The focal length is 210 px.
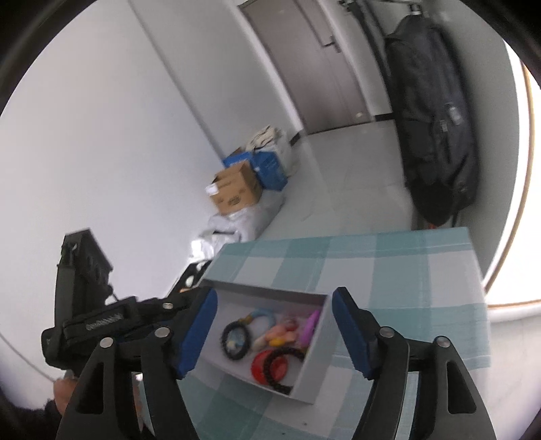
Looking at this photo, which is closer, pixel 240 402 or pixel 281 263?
pixel 240 402

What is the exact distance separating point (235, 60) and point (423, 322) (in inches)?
86.40

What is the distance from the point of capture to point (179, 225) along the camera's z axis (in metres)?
1.093

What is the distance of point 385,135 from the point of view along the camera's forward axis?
151.5 cm

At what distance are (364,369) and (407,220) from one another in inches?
36.03

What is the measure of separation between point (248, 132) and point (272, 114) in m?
0.521

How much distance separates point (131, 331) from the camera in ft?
0.342

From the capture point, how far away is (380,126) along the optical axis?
172.8 centimetres

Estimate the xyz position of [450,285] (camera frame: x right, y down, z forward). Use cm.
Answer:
(19.3, 5.5, 16.6)

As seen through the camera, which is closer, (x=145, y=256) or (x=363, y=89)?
(x=145, y=256)

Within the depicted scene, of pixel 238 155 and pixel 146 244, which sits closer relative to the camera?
pixel 146 244

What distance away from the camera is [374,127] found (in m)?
1.776

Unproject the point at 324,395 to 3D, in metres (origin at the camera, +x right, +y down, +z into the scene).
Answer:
(0.046, 0.153, 0.152)

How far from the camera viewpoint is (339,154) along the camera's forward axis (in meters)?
1.573

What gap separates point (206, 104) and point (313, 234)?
1.178 m

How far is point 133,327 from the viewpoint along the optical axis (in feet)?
0.344

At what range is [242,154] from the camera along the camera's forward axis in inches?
50.16

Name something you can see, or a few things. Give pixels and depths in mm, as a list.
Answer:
- pig [281, 335]: 207 mm
